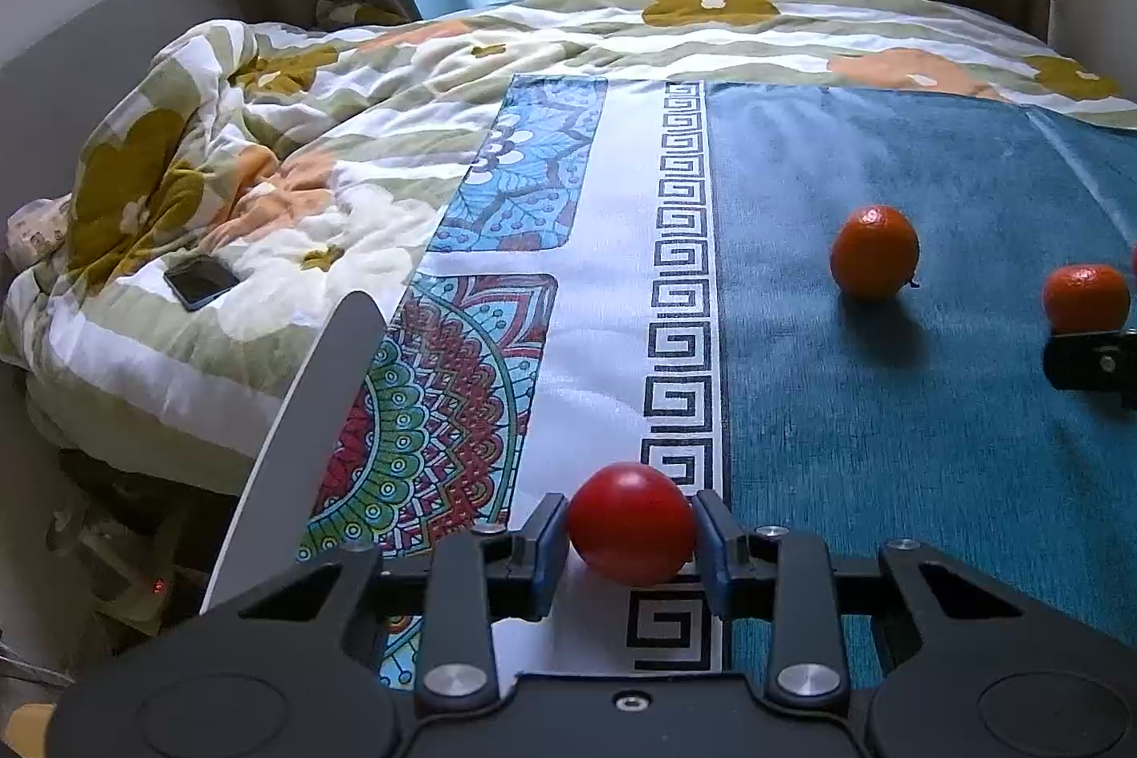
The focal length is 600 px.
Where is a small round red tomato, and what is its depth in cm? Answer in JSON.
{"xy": [633, 524], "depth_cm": 13.4}
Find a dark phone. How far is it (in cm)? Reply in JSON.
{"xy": [201, 283], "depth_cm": 58.9}
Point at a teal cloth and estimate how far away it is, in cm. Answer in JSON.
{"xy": [924, 442], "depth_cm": 17.5}
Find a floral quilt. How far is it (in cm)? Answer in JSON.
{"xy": [338, 137], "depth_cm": 79.8}
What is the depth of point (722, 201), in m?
0.27
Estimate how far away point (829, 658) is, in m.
0.07
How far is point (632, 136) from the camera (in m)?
0.31
